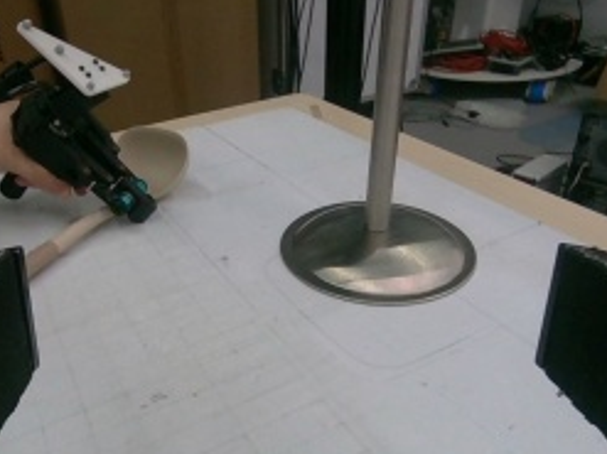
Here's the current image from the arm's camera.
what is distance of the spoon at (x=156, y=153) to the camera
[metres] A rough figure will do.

0.53 m

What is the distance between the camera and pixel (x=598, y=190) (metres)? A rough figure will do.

1.63 m

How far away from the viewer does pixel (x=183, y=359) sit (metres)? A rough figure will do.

0.32 m

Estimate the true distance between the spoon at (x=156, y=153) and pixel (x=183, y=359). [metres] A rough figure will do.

0.28 m

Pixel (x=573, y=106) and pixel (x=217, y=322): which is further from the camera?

Pixel (x=573, y=106)

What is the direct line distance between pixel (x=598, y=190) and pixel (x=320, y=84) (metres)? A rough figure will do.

0.85 m

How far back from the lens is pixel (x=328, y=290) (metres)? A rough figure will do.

0.38 m

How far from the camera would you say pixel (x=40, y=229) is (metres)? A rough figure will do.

0.46 m

